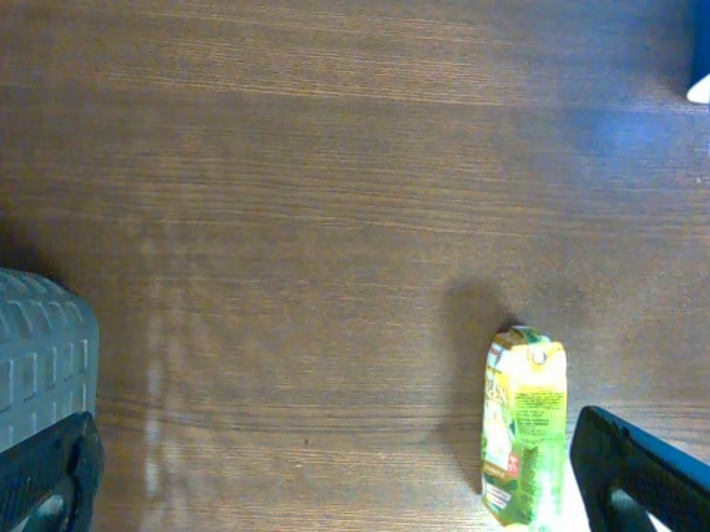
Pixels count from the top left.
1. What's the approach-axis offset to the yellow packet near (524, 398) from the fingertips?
7.2 inches
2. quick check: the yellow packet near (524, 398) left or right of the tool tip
right
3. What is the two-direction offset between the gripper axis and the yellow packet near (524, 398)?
right by 4.9 inches, down by 5.9 inches
